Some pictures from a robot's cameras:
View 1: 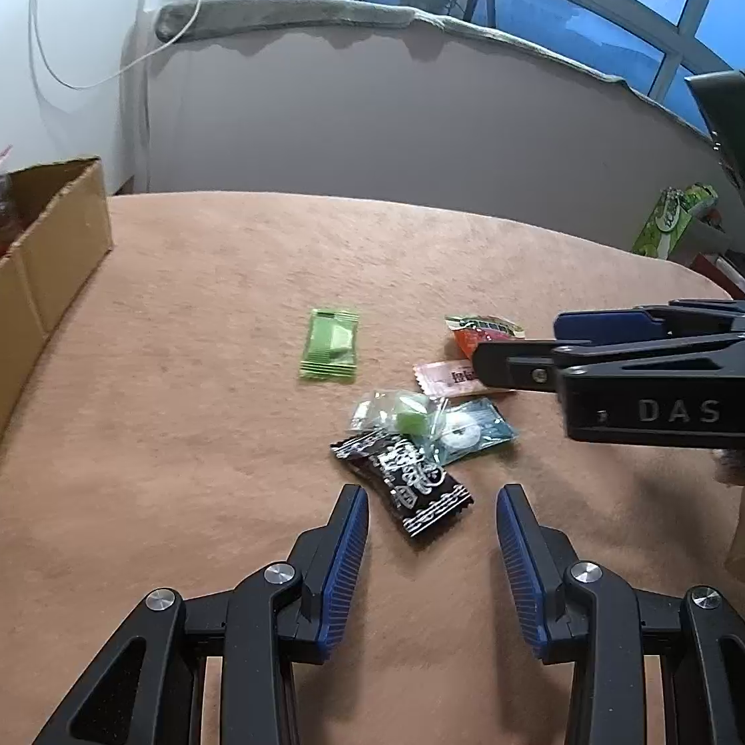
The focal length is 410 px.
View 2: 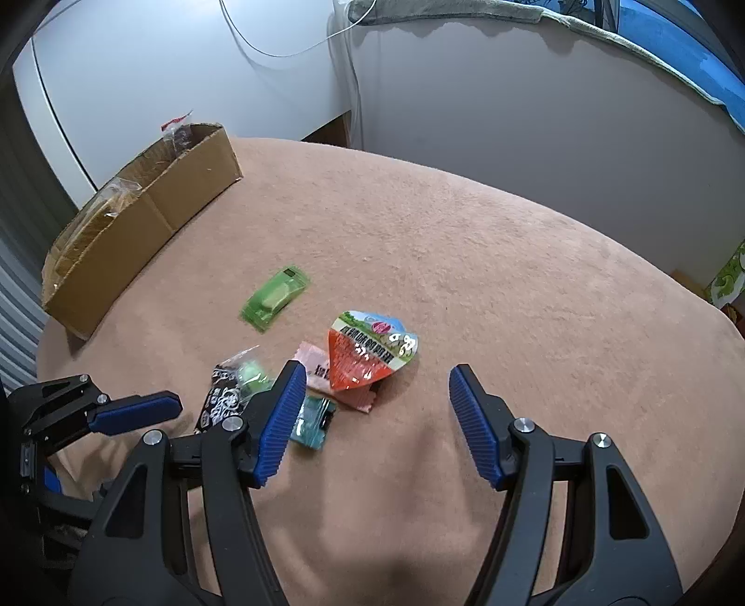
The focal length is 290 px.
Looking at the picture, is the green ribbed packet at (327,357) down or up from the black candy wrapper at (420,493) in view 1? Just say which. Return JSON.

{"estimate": "up"}

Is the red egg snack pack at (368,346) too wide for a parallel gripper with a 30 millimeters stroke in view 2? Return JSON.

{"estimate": true}

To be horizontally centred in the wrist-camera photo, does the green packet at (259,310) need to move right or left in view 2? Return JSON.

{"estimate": "right"}

